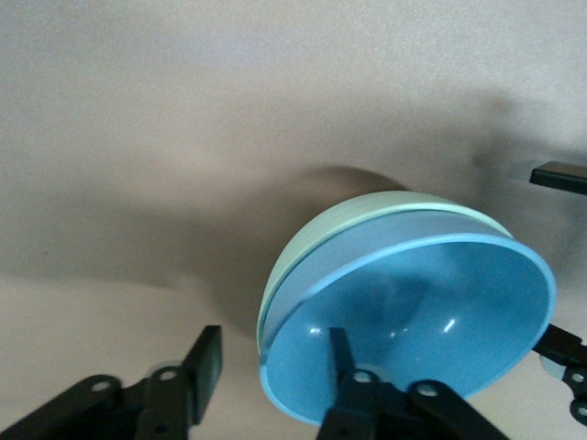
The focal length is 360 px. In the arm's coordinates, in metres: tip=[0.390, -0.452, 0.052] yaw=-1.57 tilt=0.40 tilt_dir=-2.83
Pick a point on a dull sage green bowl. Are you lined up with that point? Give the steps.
Dull sage green bowl: pixel (367, 211)
Going straight down, the gripper lands at: (274, 358)
Offset right in the picture: about 0.042 m
Offset up in the picture: about 0.068 m
Picture right, in the arm's axes = (cos(yaw), sin(yaw)) = (cos(-1.57), sin(-1.57)) = (0.001, -1.000)
Picture up, in the arm's axes = (-sin(yaw), cos(yaw)) = (1.000, 0.001)
Move = offset right * picture right + offset up * picture up = 0.042 * (0.001, -1.000) + 0.068 * (1.000, 0.001) = (0.068, -0.042) m
Goal = tip + move = (0.390, -0.452) + (0.068, -0.042) = (0.458, -0.494) m
Length of the move = sqrt(0.068^2 + (-0.042)^2) = 0.080 m
Lined up (within 0.02 m)? 0.080 >= 0.02, so no
